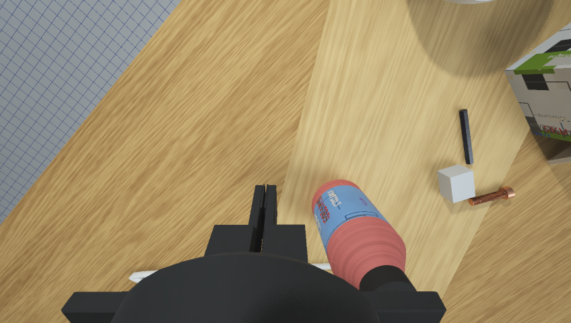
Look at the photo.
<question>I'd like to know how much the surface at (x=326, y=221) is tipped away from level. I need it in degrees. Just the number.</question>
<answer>90</answer>
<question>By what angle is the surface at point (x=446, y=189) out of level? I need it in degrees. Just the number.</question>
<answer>90</answer>
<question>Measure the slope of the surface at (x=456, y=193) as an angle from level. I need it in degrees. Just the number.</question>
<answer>0</answer>
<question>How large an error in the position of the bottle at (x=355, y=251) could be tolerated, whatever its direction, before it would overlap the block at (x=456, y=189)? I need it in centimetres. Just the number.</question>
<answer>8</answer>
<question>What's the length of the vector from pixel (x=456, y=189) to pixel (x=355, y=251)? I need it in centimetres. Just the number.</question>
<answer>14</answer>
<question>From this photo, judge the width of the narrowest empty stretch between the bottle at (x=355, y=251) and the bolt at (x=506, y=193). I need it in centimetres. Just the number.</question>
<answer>11</answer>
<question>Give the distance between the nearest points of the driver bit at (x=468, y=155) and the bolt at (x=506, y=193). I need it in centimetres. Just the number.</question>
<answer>4</answer>
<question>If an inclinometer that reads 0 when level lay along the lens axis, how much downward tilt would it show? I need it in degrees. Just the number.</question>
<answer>72</answer>
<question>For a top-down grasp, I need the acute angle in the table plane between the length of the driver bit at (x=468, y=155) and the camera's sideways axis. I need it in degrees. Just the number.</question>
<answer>70</answer>
